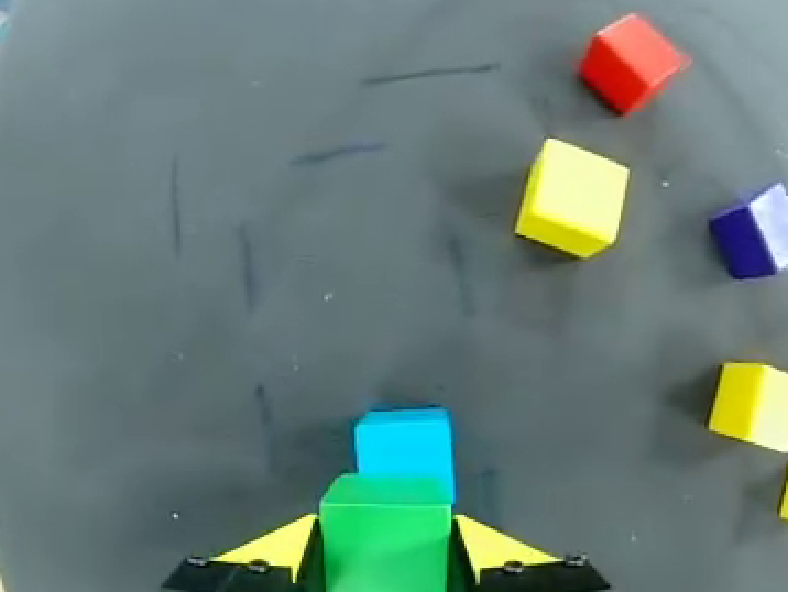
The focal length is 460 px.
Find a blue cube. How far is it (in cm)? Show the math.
Pixel: (408, 443)
Edge pixels: (355, 454), (452, 454)
Apparent size = 452 − 355 = 97 px
True size ≈ 3.1 cm
Distance = focal length × true size / apparent size = 460 × 3.1 / 97 = 14.7 cm
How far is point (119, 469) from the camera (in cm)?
18.6
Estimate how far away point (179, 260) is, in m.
0.184
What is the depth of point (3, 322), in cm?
19.3
